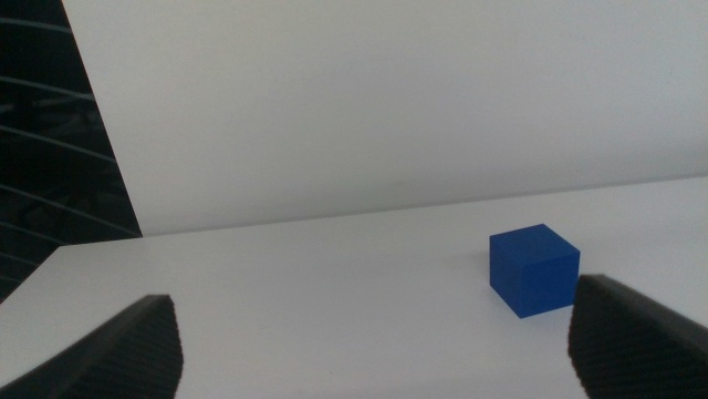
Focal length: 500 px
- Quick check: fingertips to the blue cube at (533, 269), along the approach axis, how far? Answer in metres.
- 0.237 metres.
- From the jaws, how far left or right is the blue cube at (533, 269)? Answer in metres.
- For the blue cube at (533, 269): 0.134 metres right.
